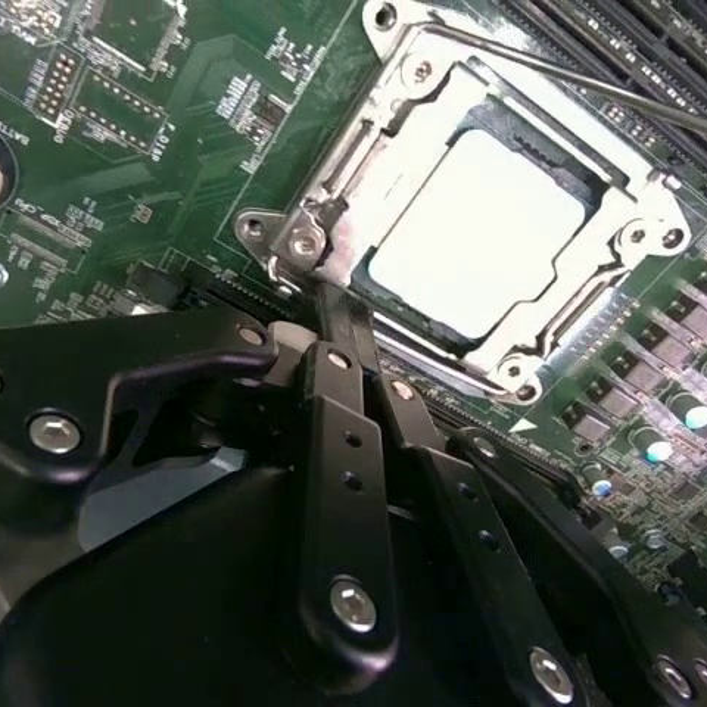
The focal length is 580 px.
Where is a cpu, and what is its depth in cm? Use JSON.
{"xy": [482, 223], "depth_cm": 14.3}
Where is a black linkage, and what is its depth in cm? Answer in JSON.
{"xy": [338, 488], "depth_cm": 8.0}
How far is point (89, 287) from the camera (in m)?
0.16
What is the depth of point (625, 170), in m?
0.14
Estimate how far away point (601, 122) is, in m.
0.14
